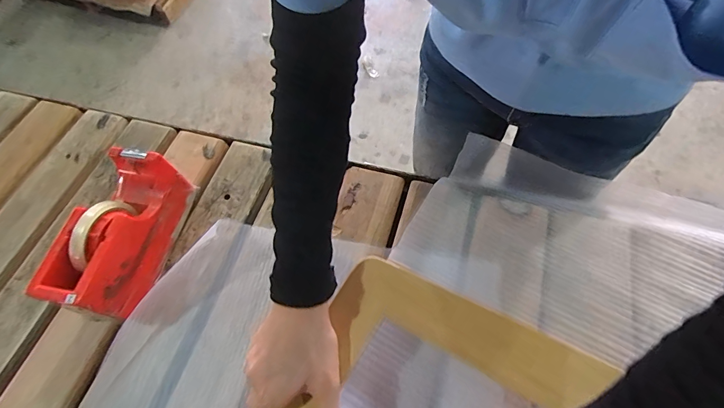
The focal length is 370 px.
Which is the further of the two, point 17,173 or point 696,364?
point 17,173

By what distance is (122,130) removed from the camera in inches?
25.25

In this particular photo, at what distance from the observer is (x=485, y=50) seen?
1.370 ft

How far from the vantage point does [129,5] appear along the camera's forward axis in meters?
1.949

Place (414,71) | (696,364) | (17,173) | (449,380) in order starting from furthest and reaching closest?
1. (414,71)
2. (17,173)
3. (449,380)
4. (696,364)

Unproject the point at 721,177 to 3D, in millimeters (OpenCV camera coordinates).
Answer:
(1359, -99, 1382)

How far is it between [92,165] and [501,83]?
25.41 inches

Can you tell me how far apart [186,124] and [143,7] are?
887 millimetres

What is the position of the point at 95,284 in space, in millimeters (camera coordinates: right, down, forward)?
(-290, 88, 398)

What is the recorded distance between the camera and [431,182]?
0.539 metres

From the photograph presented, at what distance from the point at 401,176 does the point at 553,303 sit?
0.264m

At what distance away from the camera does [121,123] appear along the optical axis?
0.648m

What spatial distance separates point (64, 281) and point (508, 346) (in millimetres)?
470

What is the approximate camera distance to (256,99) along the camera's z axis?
5.495 ft

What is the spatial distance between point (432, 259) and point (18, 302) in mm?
559

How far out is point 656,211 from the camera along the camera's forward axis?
495mm

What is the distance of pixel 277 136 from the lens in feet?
1.167

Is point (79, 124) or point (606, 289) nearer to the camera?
point (606, 289)

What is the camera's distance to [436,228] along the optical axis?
497 millimetres

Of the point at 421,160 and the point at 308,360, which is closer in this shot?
the point at 308,360

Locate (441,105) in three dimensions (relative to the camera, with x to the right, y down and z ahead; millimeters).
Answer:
(125, -156, 579)

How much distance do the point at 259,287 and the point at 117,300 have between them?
0.161 meters

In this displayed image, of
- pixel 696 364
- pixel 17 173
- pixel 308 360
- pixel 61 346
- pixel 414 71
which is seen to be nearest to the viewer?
pixel 696 364
